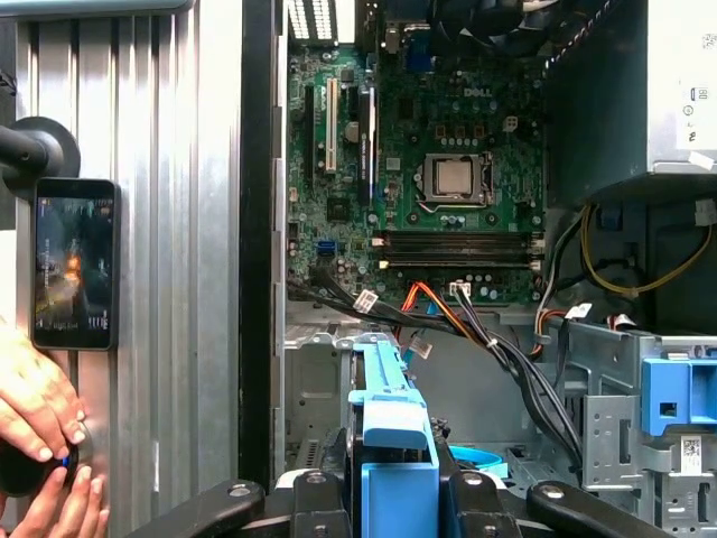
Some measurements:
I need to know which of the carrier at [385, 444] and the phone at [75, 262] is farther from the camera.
the phone

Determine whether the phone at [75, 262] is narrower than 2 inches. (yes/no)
no

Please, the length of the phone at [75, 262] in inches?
about 6.4 inches

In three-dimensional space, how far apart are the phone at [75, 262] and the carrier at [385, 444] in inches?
about 16.4 inches

